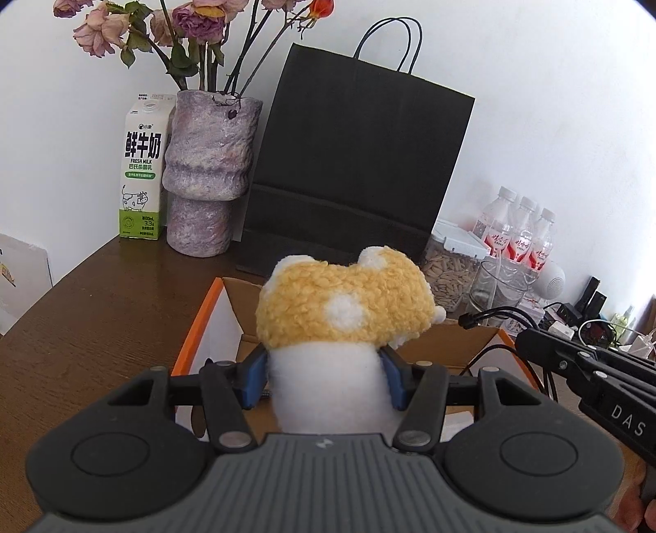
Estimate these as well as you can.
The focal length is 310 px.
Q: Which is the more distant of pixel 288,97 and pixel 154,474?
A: Pixel 288,97.
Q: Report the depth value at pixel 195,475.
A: Approximately 4.5 cm.
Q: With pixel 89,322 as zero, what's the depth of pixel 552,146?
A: Approximately 18.7 cm.
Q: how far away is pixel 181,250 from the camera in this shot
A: Approximately 42.8 cm.
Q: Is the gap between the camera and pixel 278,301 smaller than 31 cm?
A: Yep.
